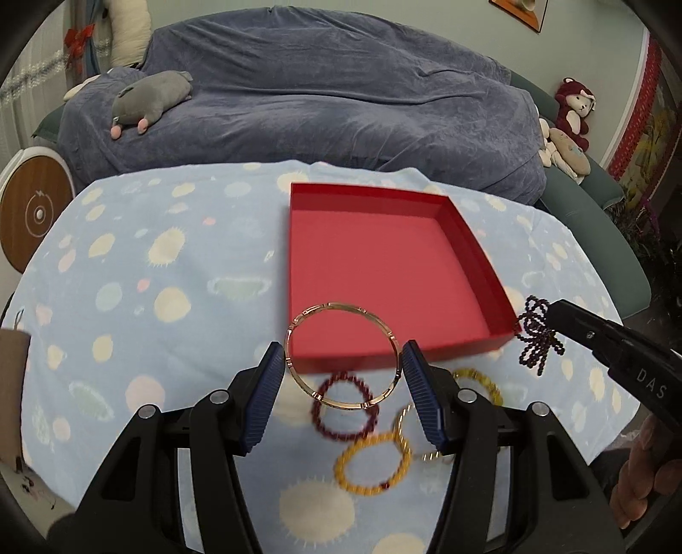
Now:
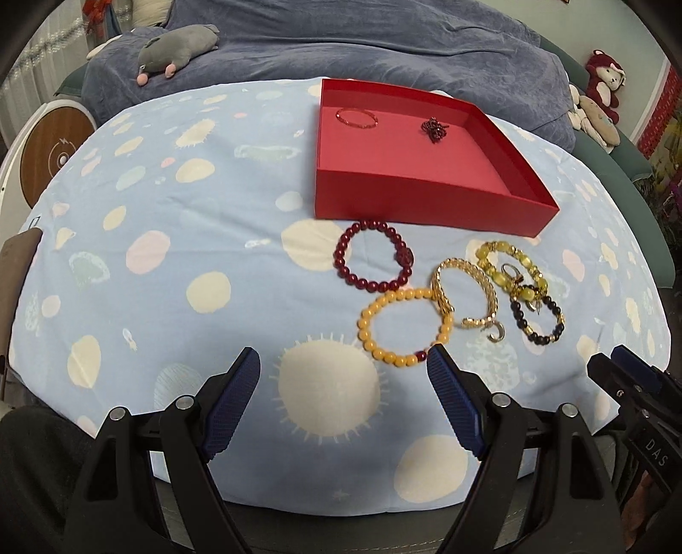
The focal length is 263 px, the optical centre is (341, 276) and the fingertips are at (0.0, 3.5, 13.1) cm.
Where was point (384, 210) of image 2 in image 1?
[353, 366]
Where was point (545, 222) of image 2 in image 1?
[508, 339]
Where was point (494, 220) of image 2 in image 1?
[458, 351]
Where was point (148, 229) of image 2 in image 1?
[140, 371]
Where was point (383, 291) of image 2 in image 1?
[354, 440]
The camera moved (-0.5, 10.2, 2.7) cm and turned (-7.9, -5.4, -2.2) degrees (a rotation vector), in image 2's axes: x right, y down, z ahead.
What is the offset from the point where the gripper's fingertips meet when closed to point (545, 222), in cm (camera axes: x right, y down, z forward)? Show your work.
In image 1: (508, 339)
Lens distortion: too large to triangulate
Depth ≈ 20.4 cm
Right of the camera ≈ 20.8 cm
Down from the camera ≈ -5.6 cm
Offset = (right, down, depth) − fingertips = (20.8, -5.6, 20.4) − (0.0, 3.5, 13.1) = (20.8, -9.1, 7.3) cm
If I closed now, would that point be between the fingertips? no
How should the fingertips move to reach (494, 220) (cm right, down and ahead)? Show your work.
In image 1: (458, 351)
Lens distortion: too large to triangulate
Depth ≈ 20.8 cm
Right of the camera ≈ 14.0 cm
Down from the camera ≈ -5.2 cm
Offset = (right, down, depth) − fingertips = (14.0, -5.2, 20.8) − (0.0, 3.5, 13.1) = (14.0, -8.7, 7.7) cm
If I closed now, would that point be between the fingertips? no
